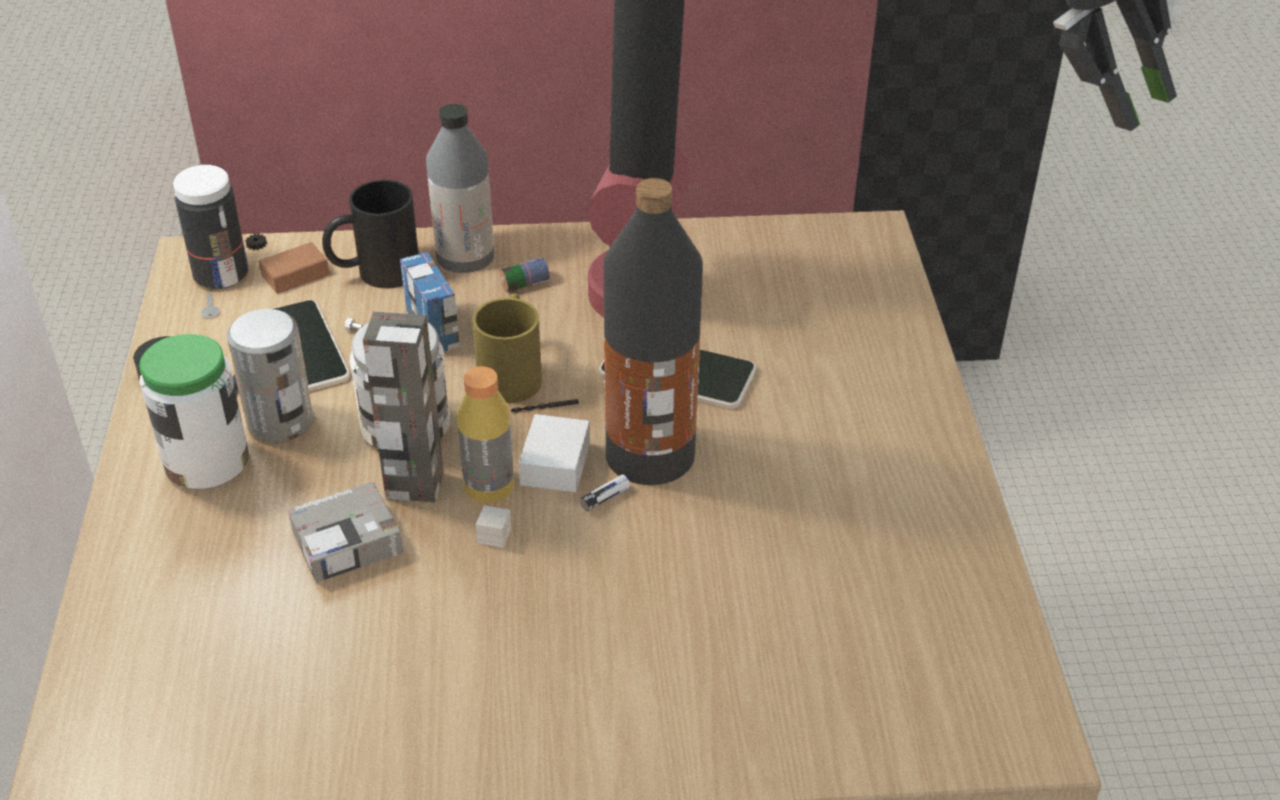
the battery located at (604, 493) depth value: 147cm
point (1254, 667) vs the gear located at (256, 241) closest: The gear located at (256, 241)
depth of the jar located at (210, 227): 166cm
